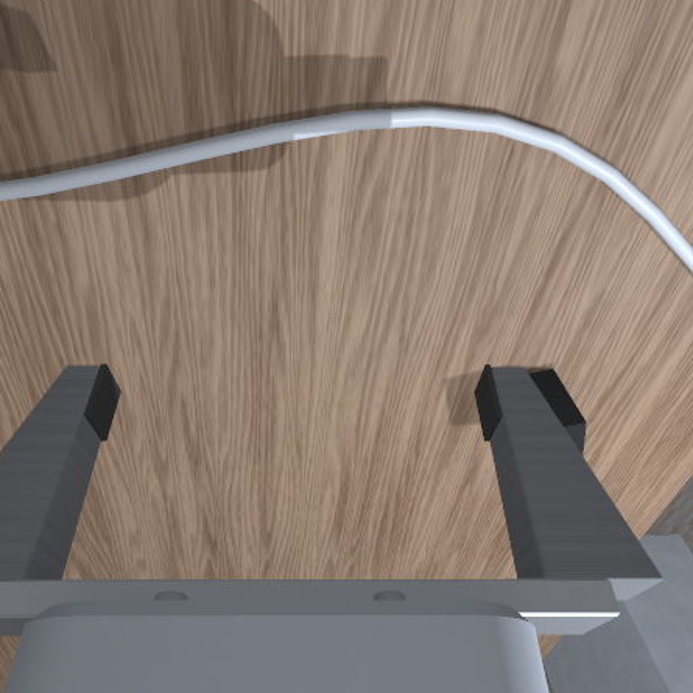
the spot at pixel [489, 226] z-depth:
235 millimeters
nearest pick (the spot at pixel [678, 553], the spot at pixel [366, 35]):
The spot at pixel [366, 35]
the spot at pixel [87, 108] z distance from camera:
187 millimeters
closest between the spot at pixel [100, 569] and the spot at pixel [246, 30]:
The spot at pixel [246, 30]
